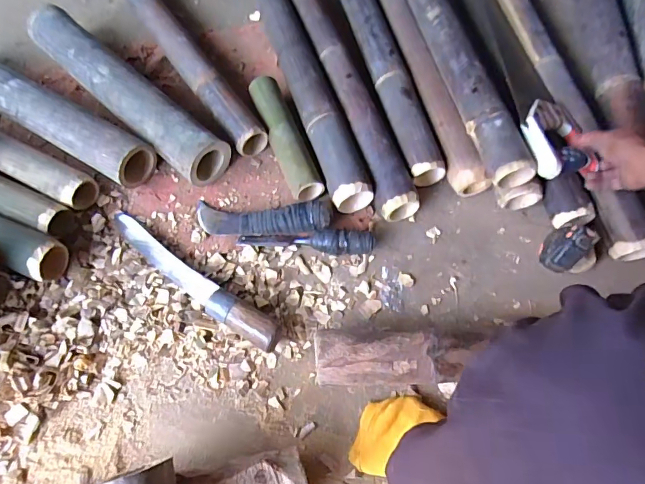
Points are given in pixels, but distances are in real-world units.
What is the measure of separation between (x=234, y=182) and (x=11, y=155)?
338 millimetres

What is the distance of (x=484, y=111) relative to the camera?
1.940ft

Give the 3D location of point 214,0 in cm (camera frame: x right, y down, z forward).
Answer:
(-21.7, -48.5, 83.7)

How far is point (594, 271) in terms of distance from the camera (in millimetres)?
623

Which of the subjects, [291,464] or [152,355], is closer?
[291,464]

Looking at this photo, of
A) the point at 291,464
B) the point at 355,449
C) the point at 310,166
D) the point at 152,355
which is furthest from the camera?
the point at 310,166

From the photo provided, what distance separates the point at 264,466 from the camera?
0.45 meters

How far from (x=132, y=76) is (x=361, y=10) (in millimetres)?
409

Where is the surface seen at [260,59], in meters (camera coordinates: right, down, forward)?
(-0.113, -0.329, 0.754)

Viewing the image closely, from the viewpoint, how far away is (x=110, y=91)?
2.147ft

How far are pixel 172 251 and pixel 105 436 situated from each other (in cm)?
25.5

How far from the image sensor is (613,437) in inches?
5.08

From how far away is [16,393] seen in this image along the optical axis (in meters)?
0.50

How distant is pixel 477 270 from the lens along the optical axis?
61.5 centimetres

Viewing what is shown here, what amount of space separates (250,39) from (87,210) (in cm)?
43.5

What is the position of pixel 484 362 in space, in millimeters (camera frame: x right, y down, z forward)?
(66, 50, 178)

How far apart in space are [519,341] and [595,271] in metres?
0.55

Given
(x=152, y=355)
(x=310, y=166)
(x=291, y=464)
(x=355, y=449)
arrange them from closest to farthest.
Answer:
(x=291, y=464) < (x=355, y=449) < (x=152, y=355) < (x=310, y=166)

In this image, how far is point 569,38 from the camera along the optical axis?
74.9 cm

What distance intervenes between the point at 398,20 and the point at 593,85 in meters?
0.33

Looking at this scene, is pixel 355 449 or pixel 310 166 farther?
pixel 310 166

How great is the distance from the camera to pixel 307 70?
2.234 feet

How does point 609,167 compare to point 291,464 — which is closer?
point 291,464
